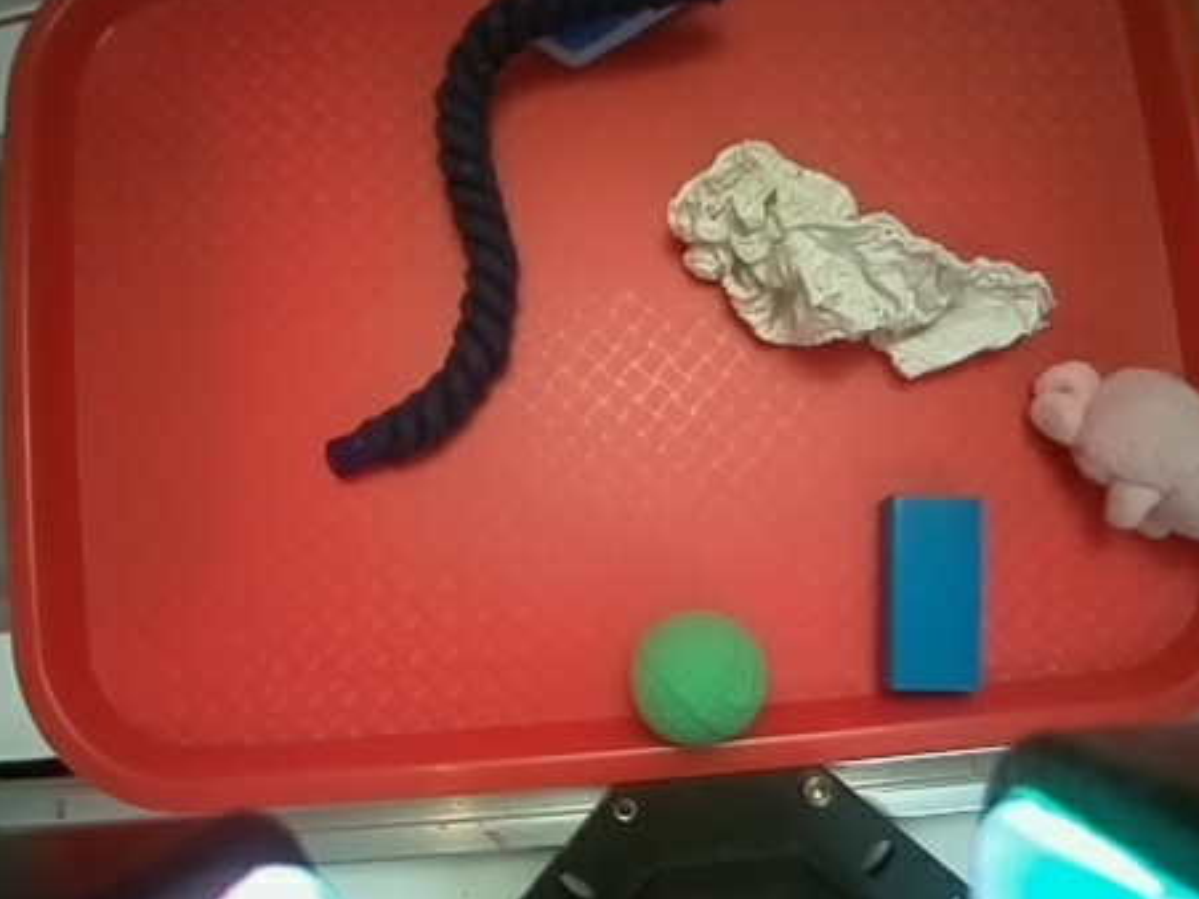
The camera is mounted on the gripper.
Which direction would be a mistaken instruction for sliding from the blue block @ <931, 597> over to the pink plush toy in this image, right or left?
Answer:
left
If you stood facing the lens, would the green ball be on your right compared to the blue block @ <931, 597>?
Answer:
yes
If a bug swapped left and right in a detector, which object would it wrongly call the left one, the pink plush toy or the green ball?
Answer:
the pink plush toy
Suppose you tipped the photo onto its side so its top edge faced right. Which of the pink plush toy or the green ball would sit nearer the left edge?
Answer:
the green ball
